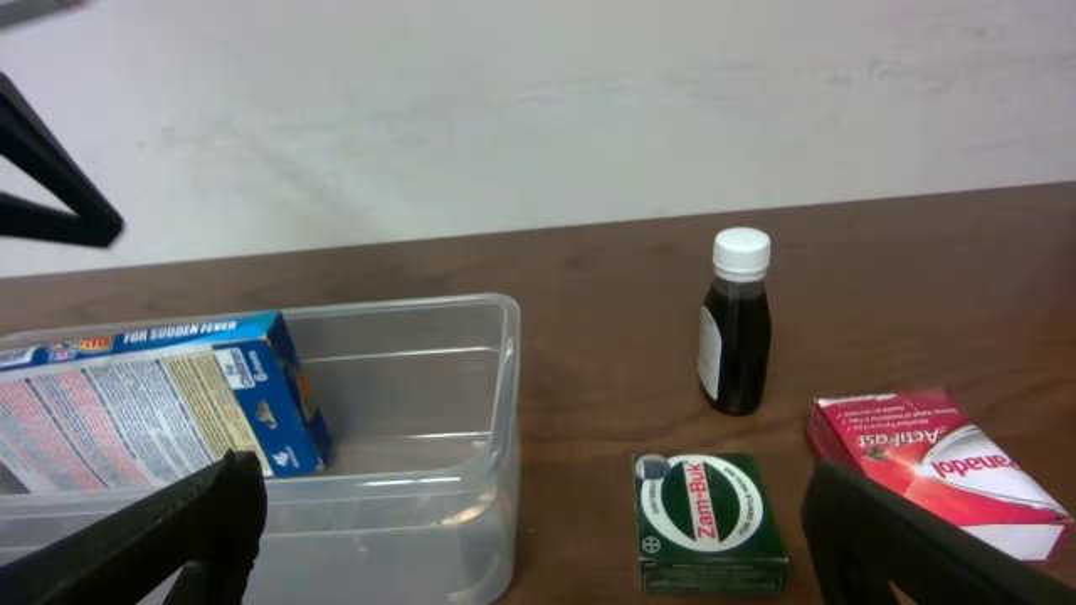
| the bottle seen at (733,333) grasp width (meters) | 0.038 |
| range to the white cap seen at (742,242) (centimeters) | 28.9 |
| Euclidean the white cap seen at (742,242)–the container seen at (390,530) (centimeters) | 21.9 |
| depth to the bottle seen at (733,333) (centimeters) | 31.0 |
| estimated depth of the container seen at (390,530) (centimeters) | 20.2 |
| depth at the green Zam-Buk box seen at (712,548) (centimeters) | 23.7 |
